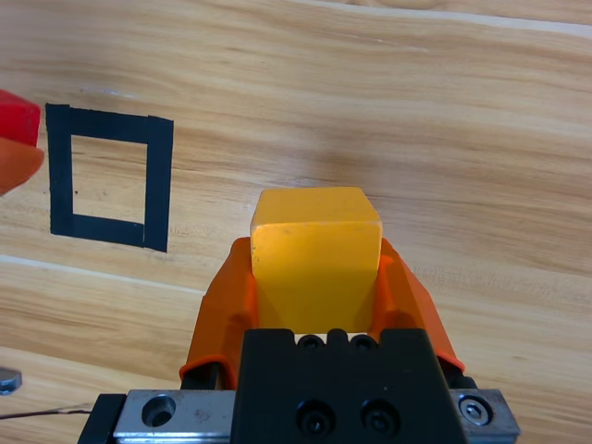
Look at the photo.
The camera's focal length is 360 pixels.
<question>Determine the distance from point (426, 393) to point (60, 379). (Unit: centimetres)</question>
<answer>37.7 centimetres</answer>
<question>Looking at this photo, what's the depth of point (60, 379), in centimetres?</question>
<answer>33.4 centimetres</answer>
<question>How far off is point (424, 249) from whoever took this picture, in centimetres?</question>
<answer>26.4 centimetres</answer>
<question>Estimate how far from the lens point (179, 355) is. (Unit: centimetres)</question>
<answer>31.2 centimetres</answer>
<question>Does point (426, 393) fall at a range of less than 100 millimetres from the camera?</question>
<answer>yes</answer>
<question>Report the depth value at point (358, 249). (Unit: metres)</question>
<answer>0.116 metres</answer>
